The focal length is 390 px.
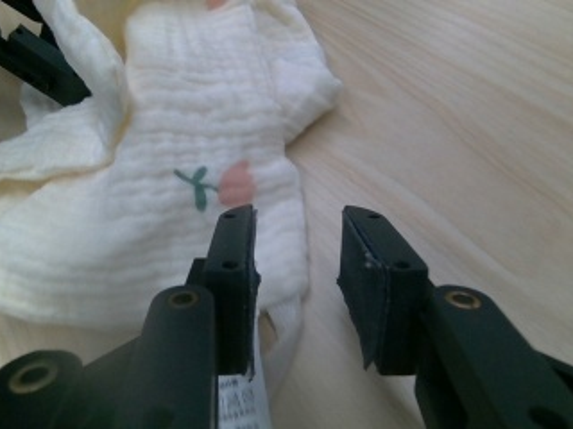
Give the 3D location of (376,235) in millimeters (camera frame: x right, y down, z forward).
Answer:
(20, 5, 87)

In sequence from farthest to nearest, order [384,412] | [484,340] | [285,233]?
[285,233] → [384,412] → [484,340]

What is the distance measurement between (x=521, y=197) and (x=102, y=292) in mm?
135

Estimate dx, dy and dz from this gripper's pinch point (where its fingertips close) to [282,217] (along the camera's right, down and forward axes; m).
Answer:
(-0.004, -0.005, 0.024)

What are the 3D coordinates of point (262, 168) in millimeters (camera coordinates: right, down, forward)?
(-9, -16, 141)

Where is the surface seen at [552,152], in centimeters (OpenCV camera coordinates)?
(9.0, -2.1, 13.7)

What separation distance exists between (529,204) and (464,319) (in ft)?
0.272

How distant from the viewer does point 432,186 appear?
0.452 ft

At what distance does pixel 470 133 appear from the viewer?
147 mm

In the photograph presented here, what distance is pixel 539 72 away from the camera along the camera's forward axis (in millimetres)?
156

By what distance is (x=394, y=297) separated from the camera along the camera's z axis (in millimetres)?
74

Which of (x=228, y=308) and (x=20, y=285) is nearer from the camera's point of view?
(x=228, y=308)

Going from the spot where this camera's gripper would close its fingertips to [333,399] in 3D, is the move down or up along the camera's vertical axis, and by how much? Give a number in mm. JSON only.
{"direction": "down", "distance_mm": 45}

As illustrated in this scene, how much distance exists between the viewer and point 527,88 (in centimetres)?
15.3

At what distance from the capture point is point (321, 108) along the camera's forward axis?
0.160 metres

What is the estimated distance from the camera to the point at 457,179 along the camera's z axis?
13.8 cm

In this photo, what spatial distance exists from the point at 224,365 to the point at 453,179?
0.102 m

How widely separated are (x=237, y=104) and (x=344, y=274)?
80 millimetres

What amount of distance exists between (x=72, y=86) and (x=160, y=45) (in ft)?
0.144

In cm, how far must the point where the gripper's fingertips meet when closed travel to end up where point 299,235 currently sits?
2.0

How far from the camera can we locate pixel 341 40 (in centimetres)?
18.6

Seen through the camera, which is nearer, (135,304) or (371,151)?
(135,304)

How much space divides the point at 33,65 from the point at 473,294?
187mm

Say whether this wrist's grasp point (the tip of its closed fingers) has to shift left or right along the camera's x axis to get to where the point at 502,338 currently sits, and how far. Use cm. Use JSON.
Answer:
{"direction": "right", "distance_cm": 3.0}

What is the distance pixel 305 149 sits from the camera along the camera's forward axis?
0.155 m

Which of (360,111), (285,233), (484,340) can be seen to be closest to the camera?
(484,340)

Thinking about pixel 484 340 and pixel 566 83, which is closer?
pixel 484 340
